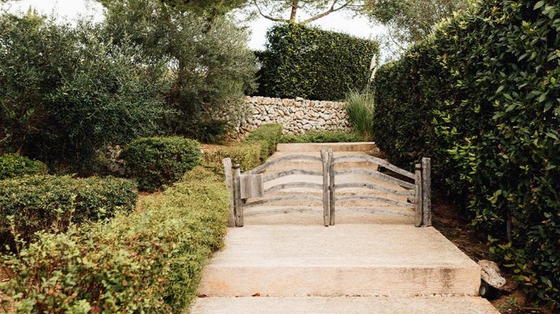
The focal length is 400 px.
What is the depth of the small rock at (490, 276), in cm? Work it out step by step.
Edges: (481, 259), (500, 290)
Actual size: about 35.7 cm
Size in the image = sqrt((500 - 481)^2 + (290 - 259)^2) = 36 px
Depth = focal length * actual size / size in the image = 400 * 35.7 / 36 = 396.7 cm
